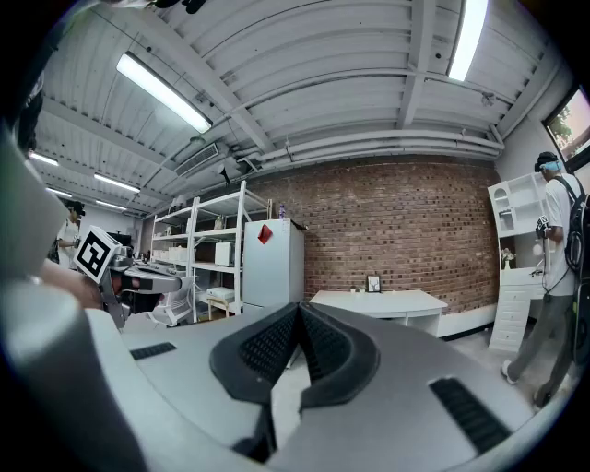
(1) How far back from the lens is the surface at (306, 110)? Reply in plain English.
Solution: I'd estimate 1.40 metres.
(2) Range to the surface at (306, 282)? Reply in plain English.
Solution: 1.76 metres.
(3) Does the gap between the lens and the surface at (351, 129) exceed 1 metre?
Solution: Yes.
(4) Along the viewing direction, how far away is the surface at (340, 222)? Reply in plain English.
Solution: Close to 1.72 metres.
